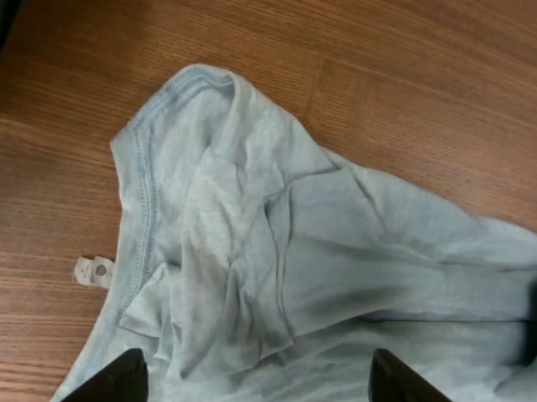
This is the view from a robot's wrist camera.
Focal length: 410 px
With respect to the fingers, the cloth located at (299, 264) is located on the right.
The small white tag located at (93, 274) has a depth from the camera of 239 millimeters.
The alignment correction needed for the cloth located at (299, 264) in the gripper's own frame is 26 millimeters right and 75 millimeters down.
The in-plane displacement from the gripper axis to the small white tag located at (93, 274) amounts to 99 millimeters left and 58 millimeters down.
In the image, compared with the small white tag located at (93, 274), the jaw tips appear lower.
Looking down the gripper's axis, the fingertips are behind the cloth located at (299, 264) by 170 millimeters.
